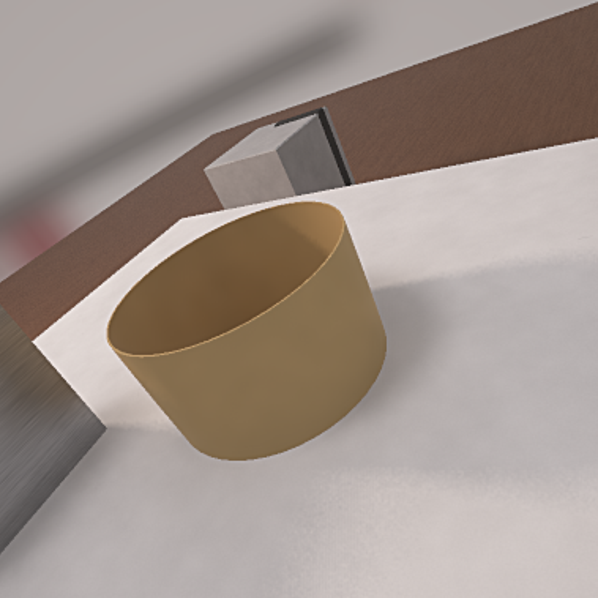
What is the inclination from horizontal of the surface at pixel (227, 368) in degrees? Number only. 89
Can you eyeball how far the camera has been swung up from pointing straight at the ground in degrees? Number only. 62
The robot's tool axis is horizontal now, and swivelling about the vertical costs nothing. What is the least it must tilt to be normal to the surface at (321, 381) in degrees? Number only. 2
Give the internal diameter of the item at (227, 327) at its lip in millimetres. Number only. 150
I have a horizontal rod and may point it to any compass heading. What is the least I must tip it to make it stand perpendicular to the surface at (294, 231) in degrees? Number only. 1
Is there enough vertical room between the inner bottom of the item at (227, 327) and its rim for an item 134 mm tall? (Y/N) N.
